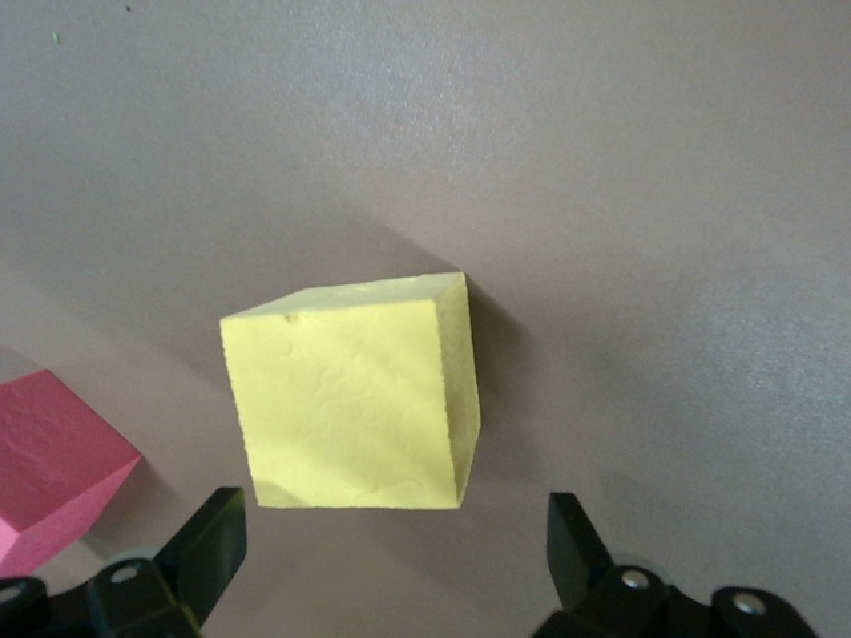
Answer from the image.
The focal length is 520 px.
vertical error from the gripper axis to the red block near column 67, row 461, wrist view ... up 0.3cm
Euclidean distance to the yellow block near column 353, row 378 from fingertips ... 5.4cm
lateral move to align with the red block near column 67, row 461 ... left 13.7cm
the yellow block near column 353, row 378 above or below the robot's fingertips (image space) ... above
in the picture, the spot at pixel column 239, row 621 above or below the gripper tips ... below
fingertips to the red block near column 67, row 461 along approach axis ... 4.3cm
